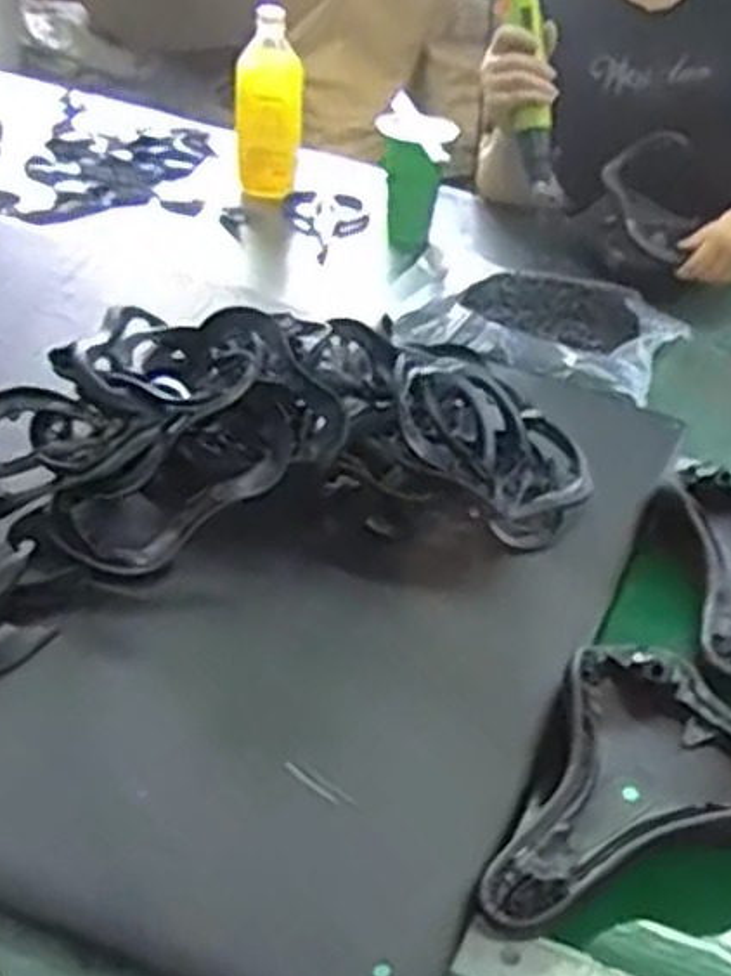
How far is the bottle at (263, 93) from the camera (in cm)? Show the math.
Endpoints: (273, 3), (265, 207)
True span ≈ 24.5 cm
Apparent span = √((273 − 265)² + (207 − 3)²) = 204 px
Focal length ≈ 1130 px
Depth = focal length × true span ÷ apparent span = 1130 × 24.5 ÷ 204 = 135.7 cm
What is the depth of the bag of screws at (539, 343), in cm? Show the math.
Endpoints: (394, 320), (651, 388)
True span ≈ 28.4 cm
Apparent span = √((651 − 394)² + (388 − 320)²) = 266 px
Depth = focal length × true span ÷ apparent span = 1130 × 28.4 ÷ 266 = 120.6 cm
